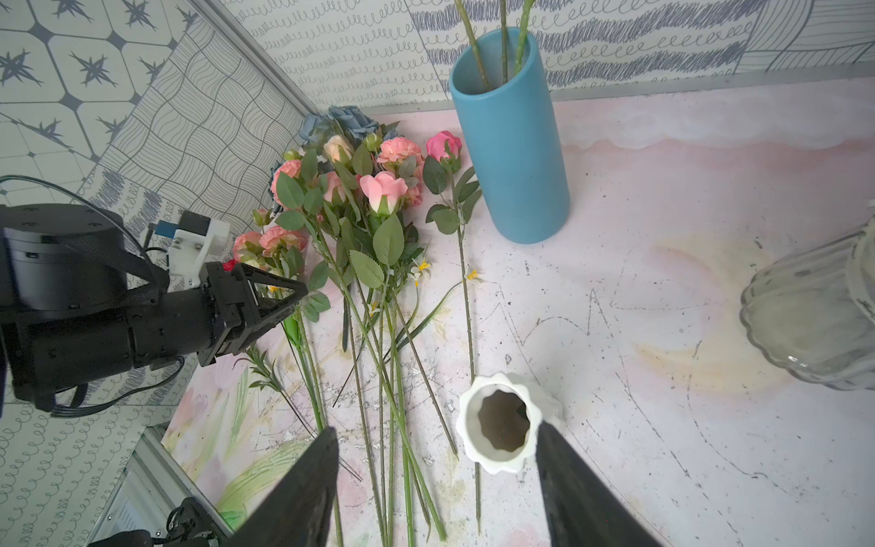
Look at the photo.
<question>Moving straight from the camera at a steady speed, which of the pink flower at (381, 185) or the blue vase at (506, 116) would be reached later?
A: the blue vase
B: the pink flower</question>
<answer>B</answer>
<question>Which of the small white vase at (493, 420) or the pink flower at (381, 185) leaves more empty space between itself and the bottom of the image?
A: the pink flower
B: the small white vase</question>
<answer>A</answer>
